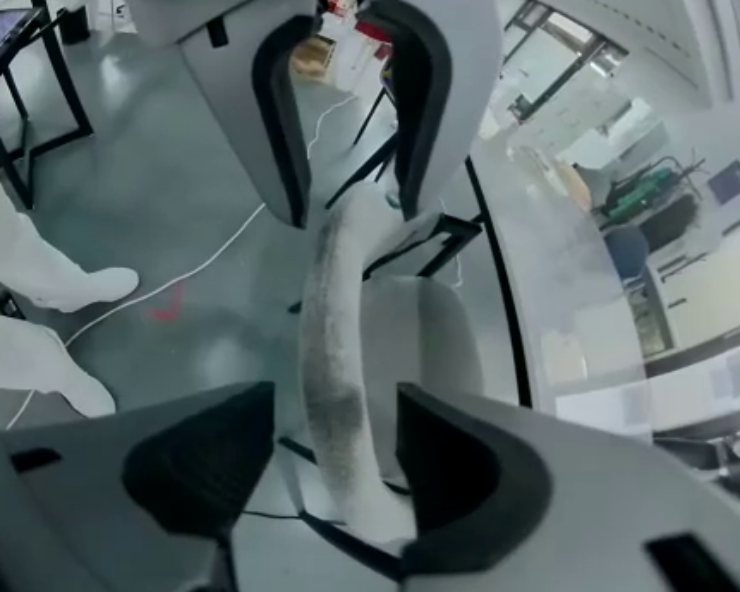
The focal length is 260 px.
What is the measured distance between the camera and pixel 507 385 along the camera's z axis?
1.400m

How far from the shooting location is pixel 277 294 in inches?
34.75

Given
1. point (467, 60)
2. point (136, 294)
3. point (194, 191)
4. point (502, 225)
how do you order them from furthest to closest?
point (194, 191), point (136, 294), point (502, 225), point (467, 60)

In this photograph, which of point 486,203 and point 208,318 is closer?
point 486,203

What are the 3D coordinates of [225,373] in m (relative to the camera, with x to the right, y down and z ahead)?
(-0.441, 0.254, 0.730)

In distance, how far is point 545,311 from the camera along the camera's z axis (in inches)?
12.83

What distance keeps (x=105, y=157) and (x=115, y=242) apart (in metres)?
0.461

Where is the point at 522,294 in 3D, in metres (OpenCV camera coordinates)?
(0.193, 0.002, 0.309)

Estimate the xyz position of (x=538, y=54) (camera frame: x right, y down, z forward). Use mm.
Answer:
(2940, -3781, 2784)

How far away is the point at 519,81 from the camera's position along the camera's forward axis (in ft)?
10.264

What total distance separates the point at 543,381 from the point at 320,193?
113.3 centimetres

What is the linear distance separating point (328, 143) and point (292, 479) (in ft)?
5.140

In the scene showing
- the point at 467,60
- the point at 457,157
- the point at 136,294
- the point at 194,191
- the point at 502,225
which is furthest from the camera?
the point at 194,191

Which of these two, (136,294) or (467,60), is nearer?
(467,60)

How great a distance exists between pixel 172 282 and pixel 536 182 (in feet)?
3.544

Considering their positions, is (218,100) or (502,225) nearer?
(218,100)

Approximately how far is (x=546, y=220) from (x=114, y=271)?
3.866ft

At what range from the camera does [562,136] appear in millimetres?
2500

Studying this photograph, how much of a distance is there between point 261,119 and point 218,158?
1.196 meters

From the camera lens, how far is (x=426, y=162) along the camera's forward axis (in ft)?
0.260

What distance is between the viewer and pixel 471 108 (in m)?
0.064

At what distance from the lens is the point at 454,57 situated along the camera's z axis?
51 millimetres

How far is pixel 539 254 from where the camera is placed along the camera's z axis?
1.232 feet
